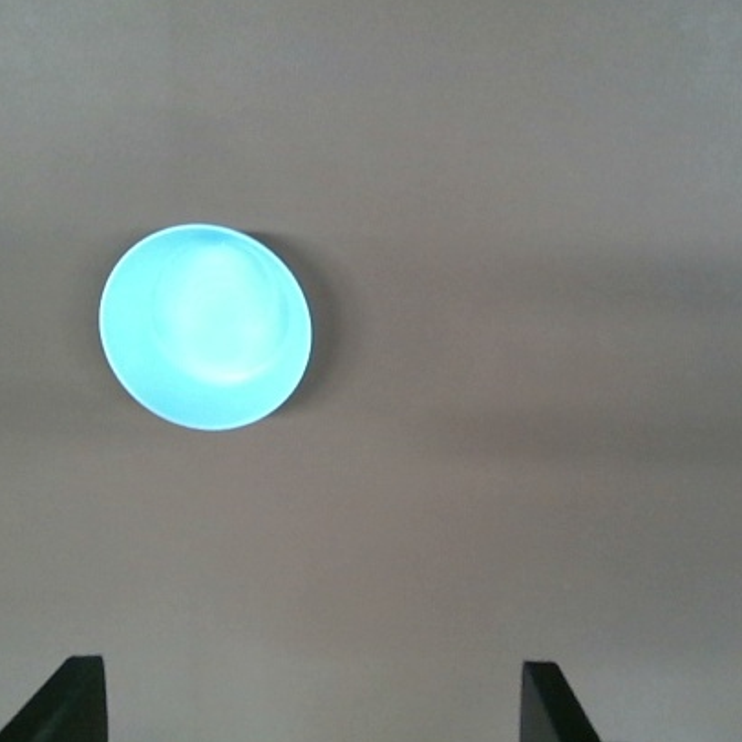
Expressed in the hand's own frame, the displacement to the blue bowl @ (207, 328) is 3.4 in to the left, 3.3 in up and 11.5 in forward.
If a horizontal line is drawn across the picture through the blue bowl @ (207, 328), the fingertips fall below it.
